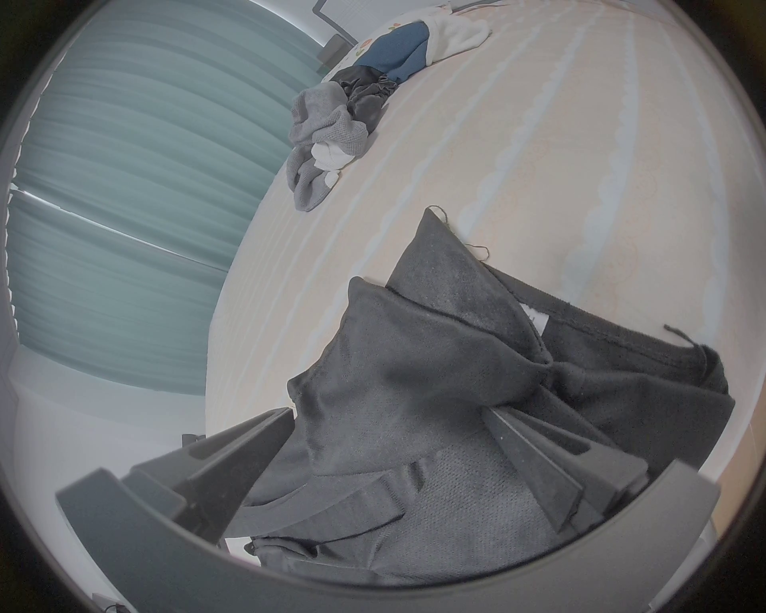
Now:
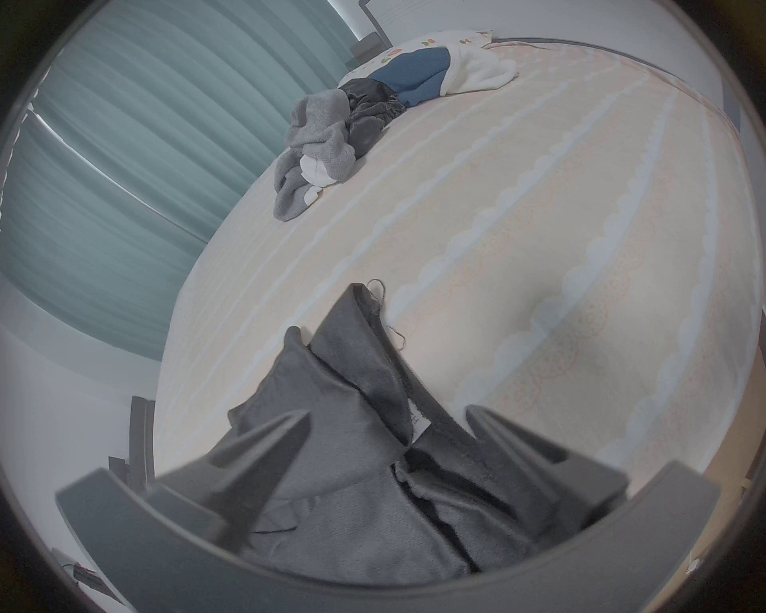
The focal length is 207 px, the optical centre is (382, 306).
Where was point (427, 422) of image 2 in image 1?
[545, 316]
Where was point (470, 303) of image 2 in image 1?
[539, 198]
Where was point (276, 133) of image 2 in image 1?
[270, 154]
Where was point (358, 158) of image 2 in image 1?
[370, 133]
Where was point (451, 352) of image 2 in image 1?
[541, 243]
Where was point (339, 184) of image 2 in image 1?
[357, 160]
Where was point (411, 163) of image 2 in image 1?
[427, 118]
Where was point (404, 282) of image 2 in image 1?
[465, 203]
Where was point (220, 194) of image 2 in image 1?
[229, 223]
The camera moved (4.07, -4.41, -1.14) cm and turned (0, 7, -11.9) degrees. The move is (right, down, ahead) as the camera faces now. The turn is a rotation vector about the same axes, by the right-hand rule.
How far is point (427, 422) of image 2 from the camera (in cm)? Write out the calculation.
Match in image 1: (545, 316)
Lens distortion: too large to triangulate
Depth ≈ 10.6 cm
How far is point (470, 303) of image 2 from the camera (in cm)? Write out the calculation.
Match in image 1: (539, 198)
Lens distortion: too large to triangulate
Depth ≈ 12.2 cm
